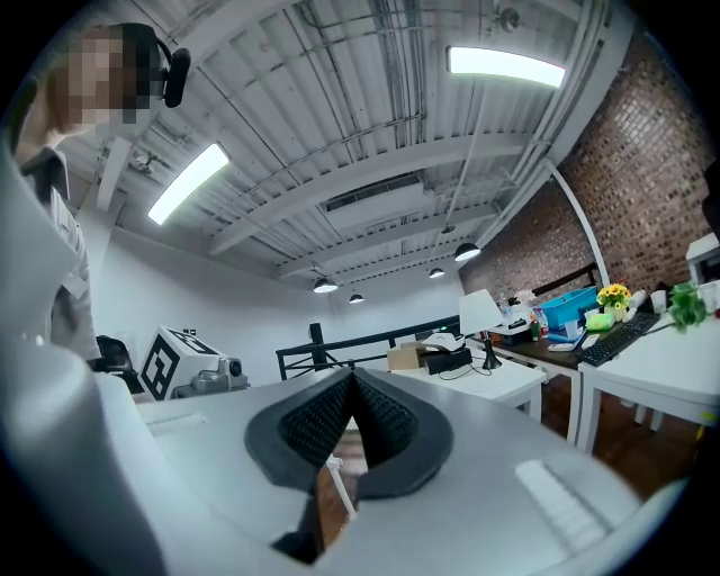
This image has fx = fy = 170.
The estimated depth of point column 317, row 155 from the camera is 1.71 meters.
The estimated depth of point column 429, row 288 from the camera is 4.93 meters.
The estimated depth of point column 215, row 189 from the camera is 1.68 meters.
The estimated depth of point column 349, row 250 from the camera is 3.78 meters.
